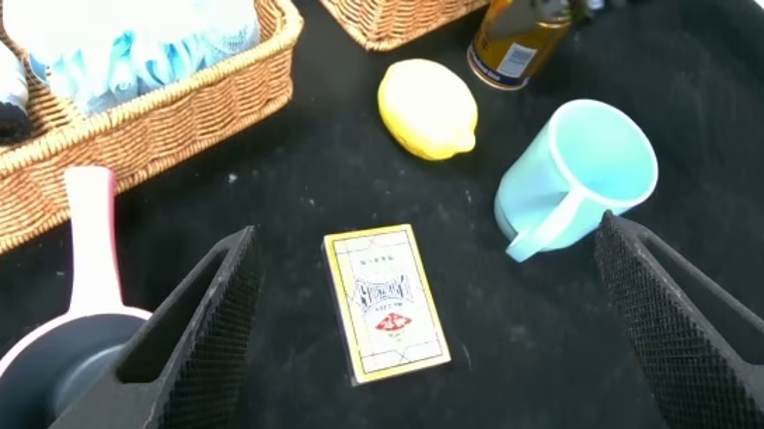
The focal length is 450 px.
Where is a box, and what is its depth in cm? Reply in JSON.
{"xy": [386, 304], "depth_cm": 28.9}
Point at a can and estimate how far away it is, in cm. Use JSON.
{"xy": [515, 52], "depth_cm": 38.7}
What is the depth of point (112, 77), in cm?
24.8
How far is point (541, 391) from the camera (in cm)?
30.7
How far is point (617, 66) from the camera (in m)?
0.47
